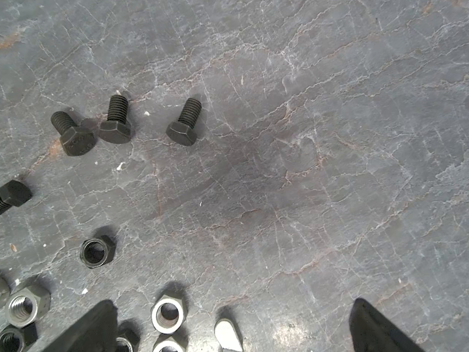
### In an unaltered print of this photo, which half, right or left, should you tell a friend to check for the black screw at pixel (14, 193)?
left

### Along the image's horizontal, which way should someone push the black nut at pixel (96, 247) to move it toward the black screw at pixel (14, 193), right or left?
left

### Were the black nut at pixel (96, 247) moved across to the gripper's other side, would it appear left of the gripper in the image?
no

